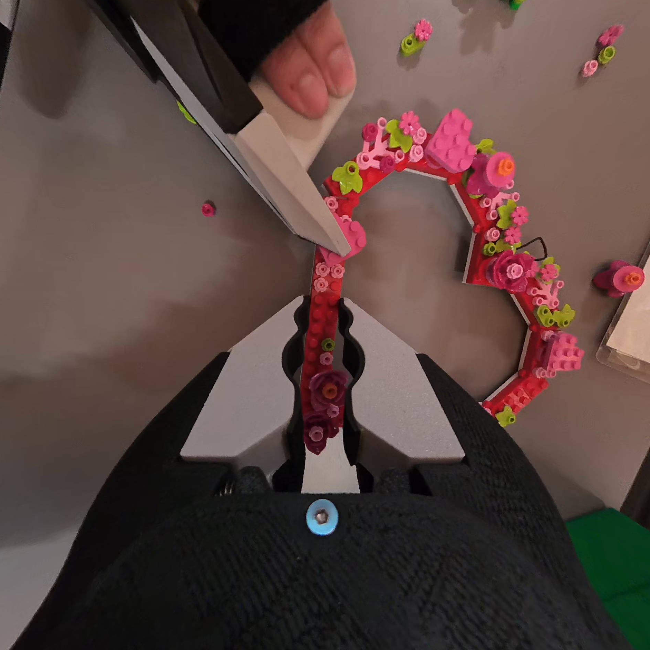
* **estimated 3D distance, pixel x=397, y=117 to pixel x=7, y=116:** 227 millimetres
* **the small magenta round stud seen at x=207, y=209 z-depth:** 170 millimetres
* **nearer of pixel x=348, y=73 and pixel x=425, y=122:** pixel x=348, y=73
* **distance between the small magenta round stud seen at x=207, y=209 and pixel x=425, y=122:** 143 millimetres
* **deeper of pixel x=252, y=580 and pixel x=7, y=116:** pixel x=7, y=116
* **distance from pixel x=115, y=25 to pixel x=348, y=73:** 81 millimetres
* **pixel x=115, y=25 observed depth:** 94 millimetres
